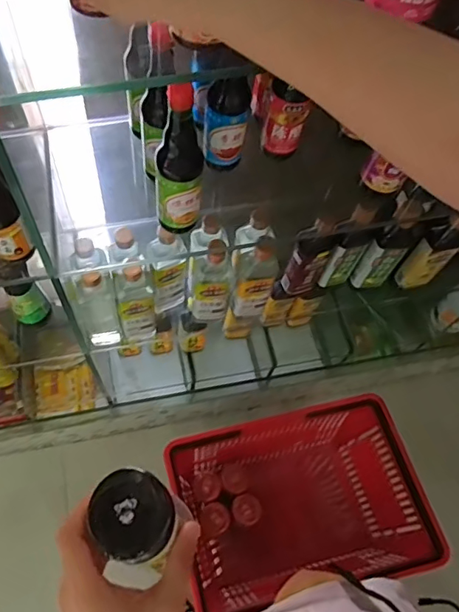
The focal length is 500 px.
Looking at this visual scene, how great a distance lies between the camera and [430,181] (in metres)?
0.305

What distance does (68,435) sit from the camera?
163.7 cm

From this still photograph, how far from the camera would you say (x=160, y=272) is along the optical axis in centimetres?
89.3

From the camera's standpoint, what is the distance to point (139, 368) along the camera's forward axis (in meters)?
1.511

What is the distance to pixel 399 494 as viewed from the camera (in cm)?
114.3

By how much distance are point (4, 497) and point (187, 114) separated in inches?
58.52

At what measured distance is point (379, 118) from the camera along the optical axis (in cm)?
29.3

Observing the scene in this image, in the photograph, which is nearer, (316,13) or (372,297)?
(316,13)

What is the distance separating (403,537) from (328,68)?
1.158 metres

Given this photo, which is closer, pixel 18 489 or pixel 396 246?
pixel 396 246

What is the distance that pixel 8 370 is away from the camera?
1211 millimetres

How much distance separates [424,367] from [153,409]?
0.978 meters

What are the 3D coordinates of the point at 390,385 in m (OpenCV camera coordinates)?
(0.573, 0.279, 1.956)

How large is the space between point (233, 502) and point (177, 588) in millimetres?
841

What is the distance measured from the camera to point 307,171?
91.5 centimetres

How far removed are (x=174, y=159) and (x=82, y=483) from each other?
1.378 meters

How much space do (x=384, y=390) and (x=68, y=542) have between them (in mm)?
1722

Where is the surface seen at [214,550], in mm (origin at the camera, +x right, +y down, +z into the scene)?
(-45, 566, 1241)

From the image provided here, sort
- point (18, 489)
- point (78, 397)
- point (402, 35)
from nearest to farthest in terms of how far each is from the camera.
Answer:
point (402, 35)
point (78, 397)
point (18, 489)

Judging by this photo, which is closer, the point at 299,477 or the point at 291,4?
the point at 291,4

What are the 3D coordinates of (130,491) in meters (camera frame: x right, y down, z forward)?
(-0.080, 0.144, 0.404)

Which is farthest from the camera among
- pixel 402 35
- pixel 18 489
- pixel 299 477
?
pixel 18 489

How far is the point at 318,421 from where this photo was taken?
46.66 inches
